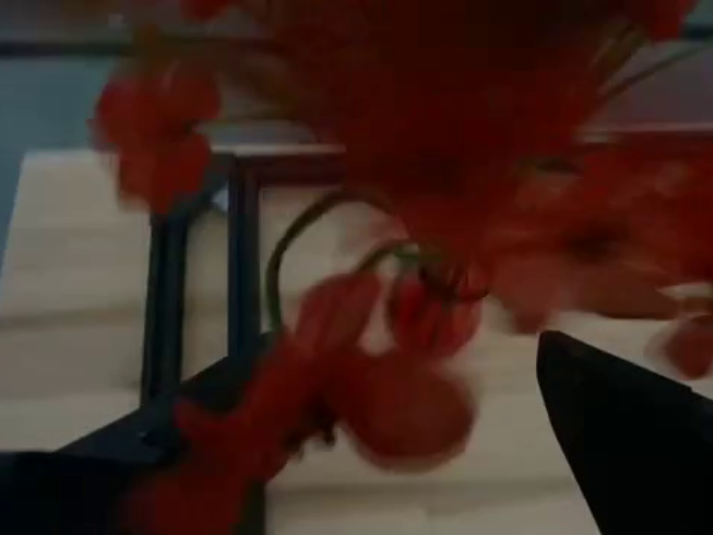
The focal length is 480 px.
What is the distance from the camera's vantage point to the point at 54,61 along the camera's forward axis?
151.8cm

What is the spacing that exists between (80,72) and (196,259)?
148.4 cm

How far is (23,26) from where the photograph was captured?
157.1 cm

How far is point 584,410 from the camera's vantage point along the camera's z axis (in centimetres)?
8.5

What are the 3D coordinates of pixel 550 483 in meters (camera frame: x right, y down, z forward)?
(0.131, 0.146, 0.317)

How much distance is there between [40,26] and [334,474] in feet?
6.075

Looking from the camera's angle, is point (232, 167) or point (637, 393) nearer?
point (637, 393)

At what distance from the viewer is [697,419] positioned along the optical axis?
0.211ft

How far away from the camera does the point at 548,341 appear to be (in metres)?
0.102

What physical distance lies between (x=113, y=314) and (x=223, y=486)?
30.1 centimetres

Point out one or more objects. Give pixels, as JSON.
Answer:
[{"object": "red blooms", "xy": [385, 373]}, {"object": "red flowers", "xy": [342, 388]}]

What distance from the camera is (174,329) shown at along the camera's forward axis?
1.079 feet

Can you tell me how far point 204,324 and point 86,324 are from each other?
0.078 meters

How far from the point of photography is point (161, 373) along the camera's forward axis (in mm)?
315

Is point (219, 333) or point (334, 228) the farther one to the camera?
point (334, 228)

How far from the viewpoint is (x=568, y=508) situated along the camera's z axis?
0.311 metres

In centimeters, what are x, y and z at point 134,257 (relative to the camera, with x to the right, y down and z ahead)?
(-16.2, -0.7, 35.6)

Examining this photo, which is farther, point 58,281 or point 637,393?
point 58,281
